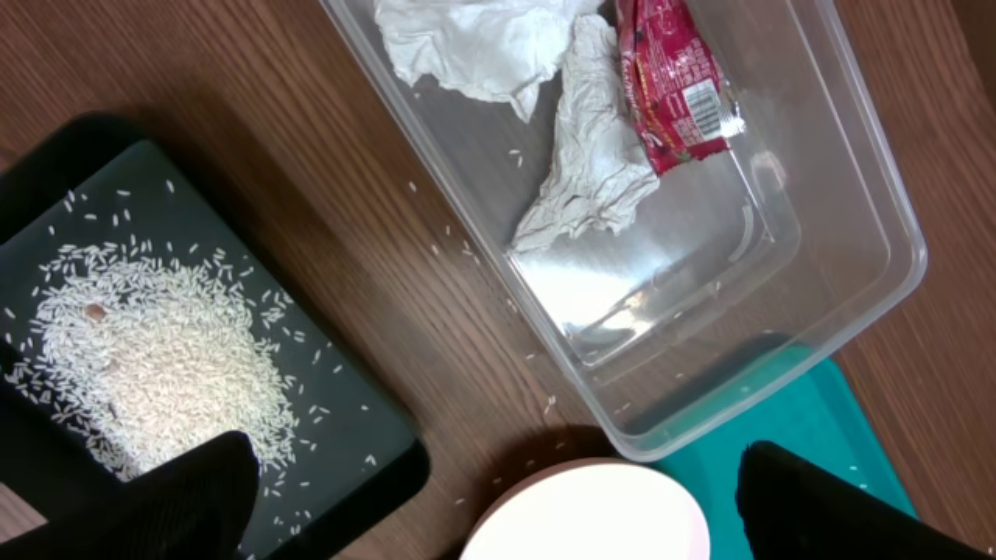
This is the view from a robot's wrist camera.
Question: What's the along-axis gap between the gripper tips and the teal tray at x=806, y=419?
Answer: Still 22.5 cm.

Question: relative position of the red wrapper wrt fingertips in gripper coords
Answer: Go 9.6 cm right, 5.1 cm up and 23.1 cm forward.

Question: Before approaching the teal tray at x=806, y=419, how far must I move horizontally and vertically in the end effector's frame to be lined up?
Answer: The in-plane displacement from the gripper axis to the teal tray at x=806, y=419 amounts to 23.3 cm right and 18.9 cm down.

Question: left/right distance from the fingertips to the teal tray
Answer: From here, 23.3 cm right.

